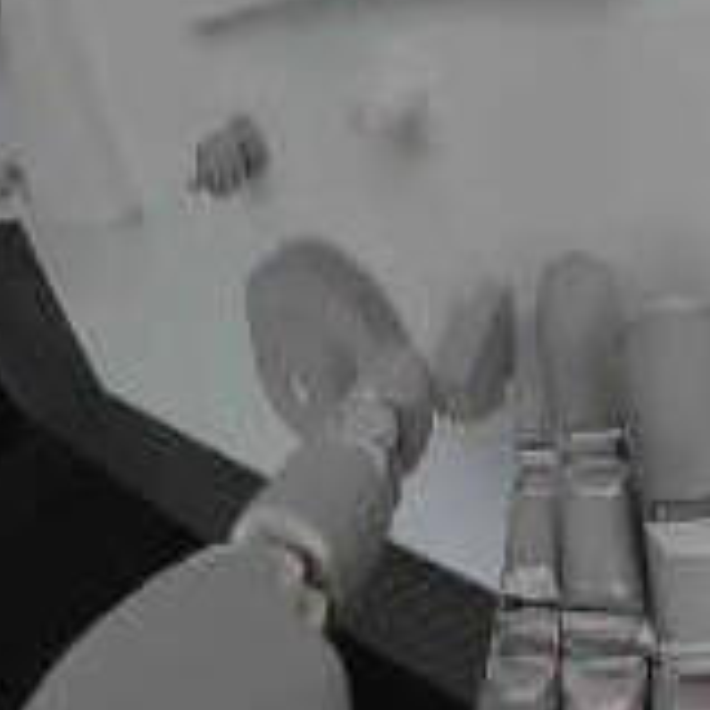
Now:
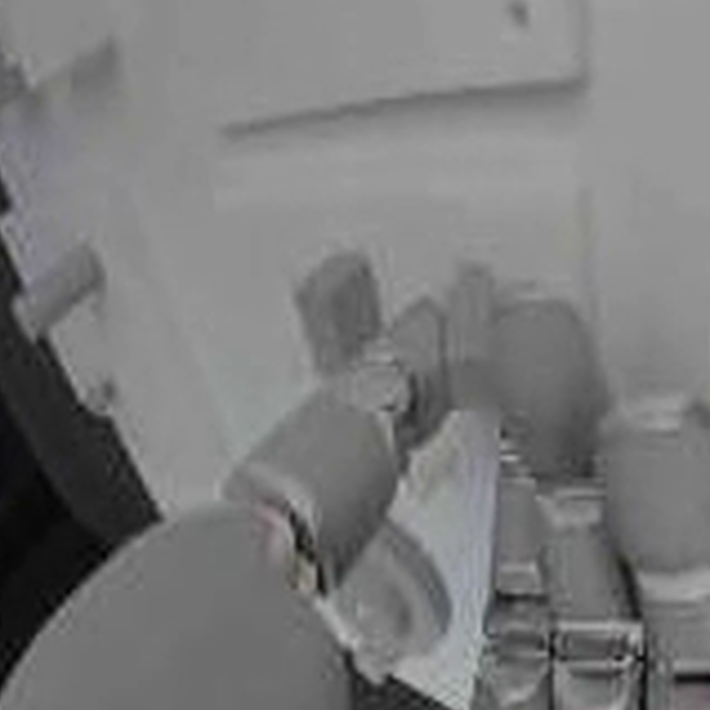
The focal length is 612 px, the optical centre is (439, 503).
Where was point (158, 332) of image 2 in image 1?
[57, 56]
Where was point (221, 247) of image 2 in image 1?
out of view
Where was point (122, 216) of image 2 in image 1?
out of view
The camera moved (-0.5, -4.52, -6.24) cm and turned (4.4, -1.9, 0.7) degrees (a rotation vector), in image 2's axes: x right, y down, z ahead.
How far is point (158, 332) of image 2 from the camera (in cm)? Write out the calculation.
Match in image 1: (57, 56)
Lens distortion: too large to triangulate
Depth ≈ 22.5 cm
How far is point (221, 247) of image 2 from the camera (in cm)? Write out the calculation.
Match in image 1: out of view, so can't triangulate
Depth ≈ 18.7 cm
